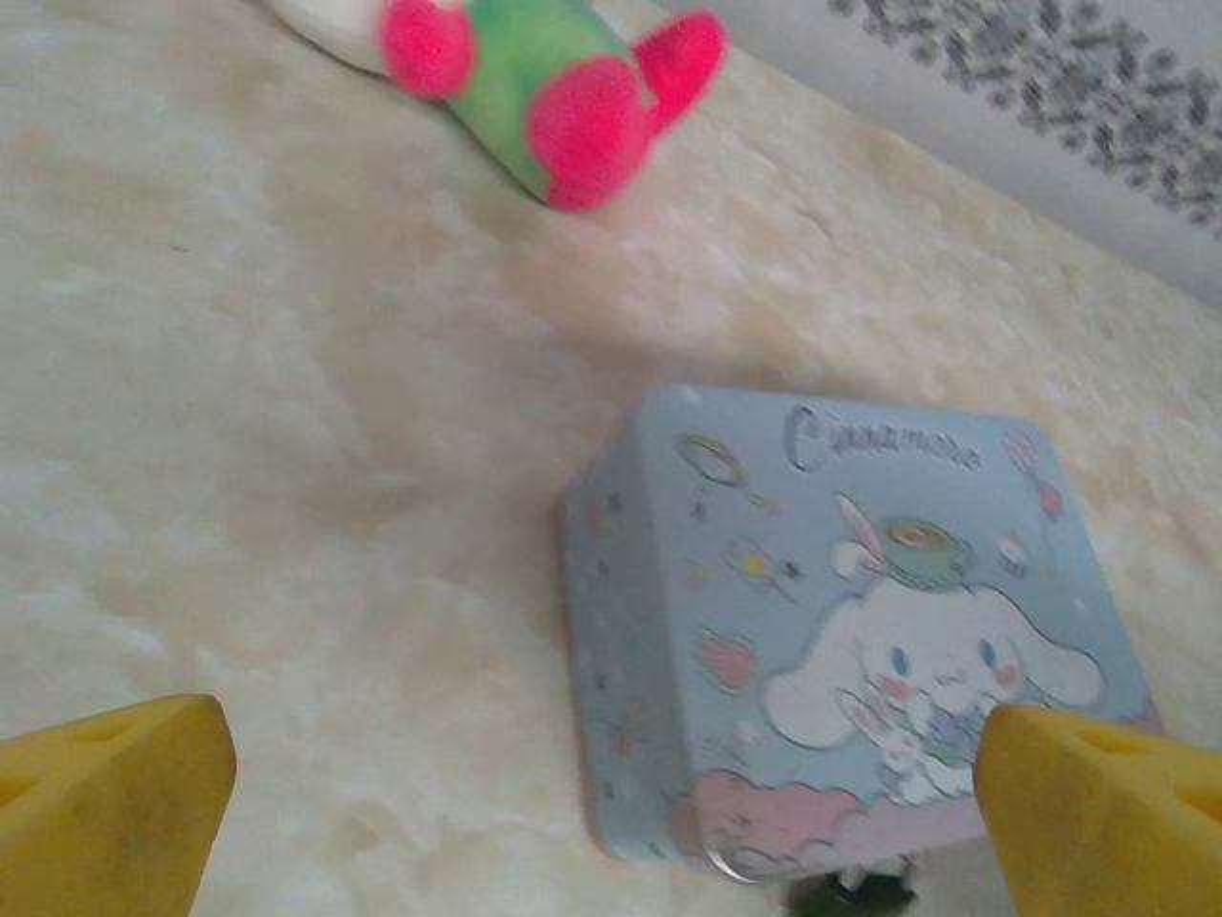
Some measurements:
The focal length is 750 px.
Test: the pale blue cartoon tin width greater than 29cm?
no

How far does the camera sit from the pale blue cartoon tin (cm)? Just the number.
20.8

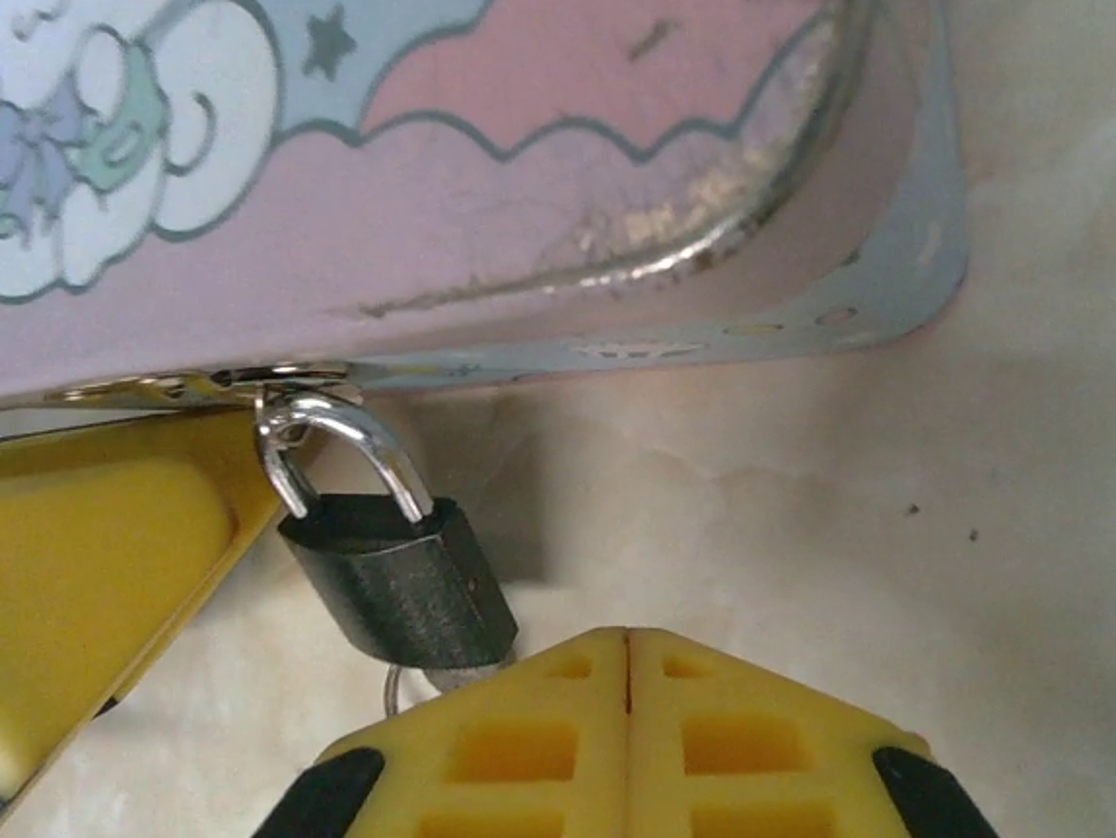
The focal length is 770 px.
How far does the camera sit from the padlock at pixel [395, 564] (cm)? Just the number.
11.0

